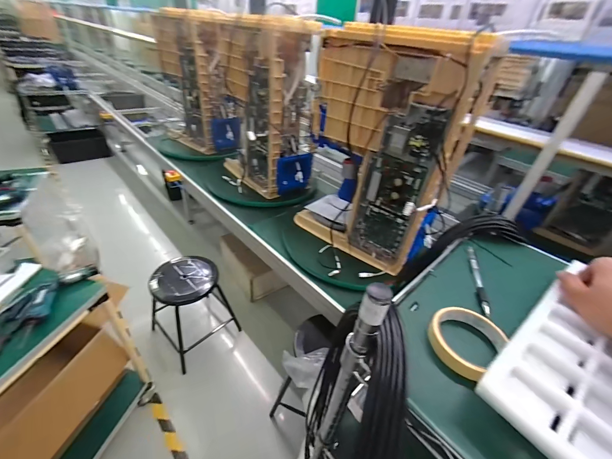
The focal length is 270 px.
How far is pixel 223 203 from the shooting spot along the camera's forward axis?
1.512 m

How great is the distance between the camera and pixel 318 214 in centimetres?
131.8

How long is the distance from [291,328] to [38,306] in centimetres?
110.8

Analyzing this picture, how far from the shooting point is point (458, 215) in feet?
6.782

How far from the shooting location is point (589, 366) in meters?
0.299

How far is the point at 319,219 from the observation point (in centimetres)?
126.1

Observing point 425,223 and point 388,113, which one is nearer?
point 388,113

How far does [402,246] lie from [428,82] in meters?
0.572

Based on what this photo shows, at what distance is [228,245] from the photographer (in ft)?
5.743

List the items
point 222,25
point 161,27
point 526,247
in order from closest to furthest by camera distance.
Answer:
point 526,247 → point 222,25 → point 161,27

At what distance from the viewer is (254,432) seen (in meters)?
1.203

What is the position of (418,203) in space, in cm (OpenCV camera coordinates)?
(39.9, -9.2, 96.6)

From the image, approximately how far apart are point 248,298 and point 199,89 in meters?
1.340

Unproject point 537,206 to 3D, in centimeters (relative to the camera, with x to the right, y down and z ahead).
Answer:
(133.4, -13.0, 156.4)

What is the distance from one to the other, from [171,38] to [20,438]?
1.909 meters

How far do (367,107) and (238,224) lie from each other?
833 millimetres

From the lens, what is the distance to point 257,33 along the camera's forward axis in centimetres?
120.1

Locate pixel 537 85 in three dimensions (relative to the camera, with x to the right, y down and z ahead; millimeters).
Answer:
(1656, -1030, 1944)

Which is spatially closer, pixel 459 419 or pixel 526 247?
pixel 459 419

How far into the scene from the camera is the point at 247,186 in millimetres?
1547

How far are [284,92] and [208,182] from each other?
2.224 feet

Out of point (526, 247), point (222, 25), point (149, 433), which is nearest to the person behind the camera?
point (526, 247)

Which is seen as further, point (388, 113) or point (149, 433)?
point (149, 433)
